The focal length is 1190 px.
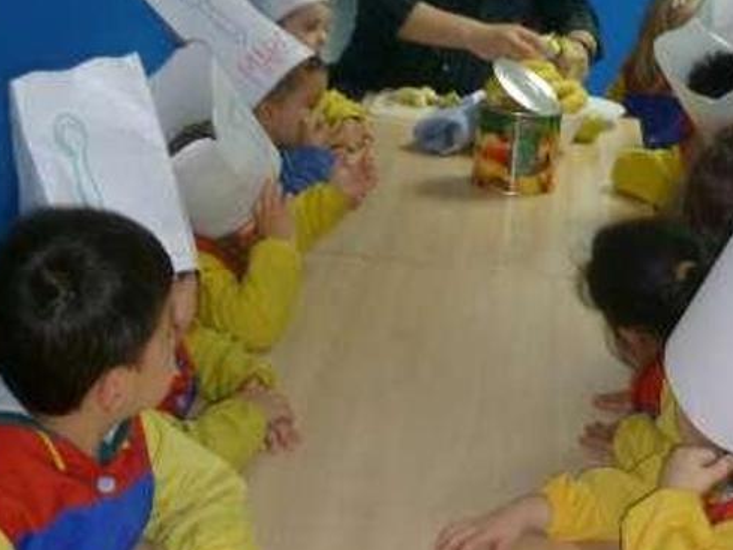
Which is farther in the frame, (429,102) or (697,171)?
(429,102)

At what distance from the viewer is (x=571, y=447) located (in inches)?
40.4

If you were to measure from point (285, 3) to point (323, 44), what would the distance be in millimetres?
122

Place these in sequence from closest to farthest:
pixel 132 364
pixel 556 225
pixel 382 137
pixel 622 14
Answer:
pixel 132 364 < pixel 556 225 < pixel 382 137 < pixel 622 14

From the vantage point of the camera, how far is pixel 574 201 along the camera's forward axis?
5.24 feet

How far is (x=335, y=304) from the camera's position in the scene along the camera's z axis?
127cm

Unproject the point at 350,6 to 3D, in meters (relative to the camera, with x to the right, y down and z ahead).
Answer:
(-0.06, -1.04, 4.65)

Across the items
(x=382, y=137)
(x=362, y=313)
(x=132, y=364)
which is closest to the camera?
(x=132, y=364)

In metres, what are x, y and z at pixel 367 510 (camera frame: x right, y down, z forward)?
(0.00, 0.18, 0.92)

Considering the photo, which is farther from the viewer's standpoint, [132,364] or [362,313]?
[362,313]

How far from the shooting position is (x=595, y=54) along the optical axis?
2083mm

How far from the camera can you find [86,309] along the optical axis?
2.71 ft

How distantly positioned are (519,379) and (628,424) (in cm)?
14

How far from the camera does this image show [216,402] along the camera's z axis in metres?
1.09

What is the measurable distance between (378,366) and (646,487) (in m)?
0.31

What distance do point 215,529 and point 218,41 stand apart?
648 mm

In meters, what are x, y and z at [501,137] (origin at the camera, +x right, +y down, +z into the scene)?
(0.18, -0.18, 1.55)

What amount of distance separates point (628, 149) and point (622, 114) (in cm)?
19

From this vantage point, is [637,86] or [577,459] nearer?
[577,459]

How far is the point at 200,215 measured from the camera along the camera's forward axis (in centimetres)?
119

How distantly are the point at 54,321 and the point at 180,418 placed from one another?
277 mm

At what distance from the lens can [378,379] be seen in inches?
43.8

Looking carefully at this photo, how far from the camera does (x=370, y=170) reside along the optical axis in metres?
1.61
